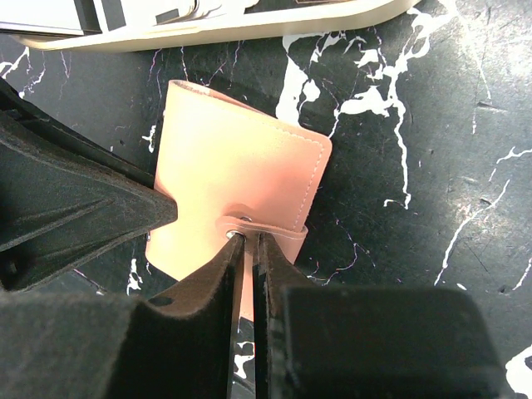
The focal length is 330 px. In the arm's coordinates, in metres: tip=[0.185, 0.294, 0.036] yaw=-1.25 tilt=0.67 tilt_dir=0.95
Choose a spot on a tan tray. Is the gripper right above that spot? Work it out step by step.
Tan tray: at (353, 14)
Going straight down, the gripper lands at: (252, 236)
Error right in the picture ~ 0.042 m
Error up in the picture ~ 0.085 m
Picture right, in the arm's axes = (cos(yaw), sin(yaw)) = (cos(-1.25), sin(-1.25)) = (0.315, -0.949)
Picture up, in the arm's axes = (-sin(yaw), cos(yaw)) = (0.949, 0.315)
Move = error right * picture right + error up * picture up = 0.042 * (0.315, -0.949) + 0.085 * (0.949, 0.315) = (0.094, -0.013) m
Goal = tip + move = (0.185, 0.294) + (0.094, -0.013) = (0.279, 0.281) m
Distance to move = sqrt(0.094**2 + (-0.013)**2) = 0.095 m
Lined up (within 0.02 m)? 0.095 >= 0.02, so no
